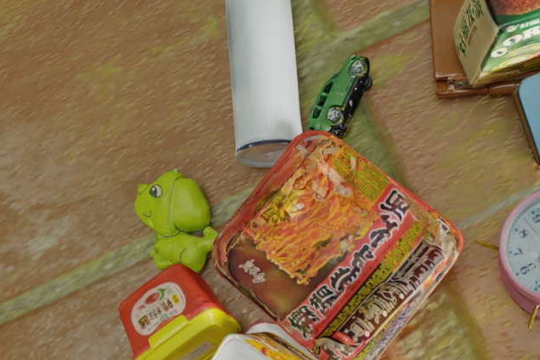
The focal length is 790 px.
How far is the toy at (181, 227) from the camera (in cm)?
77.1
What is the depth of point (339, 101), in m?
0.739
